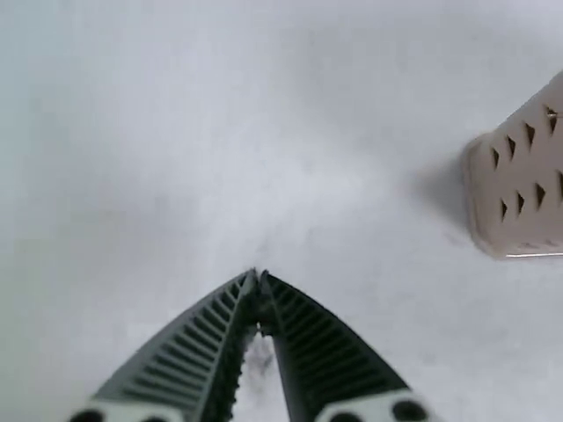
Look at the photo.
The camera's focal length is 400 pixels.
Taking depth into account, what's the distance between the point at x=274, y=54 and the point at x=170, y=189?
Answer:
11 cm.
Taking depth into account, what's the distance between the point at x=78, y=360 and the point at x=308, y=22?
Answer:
24 cm.
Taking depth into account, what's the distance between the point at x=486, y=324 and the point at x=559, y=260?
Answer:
5 cm.
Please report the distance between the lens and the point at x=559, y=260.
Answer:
21 cm.
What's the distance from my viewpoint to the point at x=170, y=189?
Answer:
24 cm.
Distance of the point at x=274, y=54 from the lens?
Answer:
25 cm.
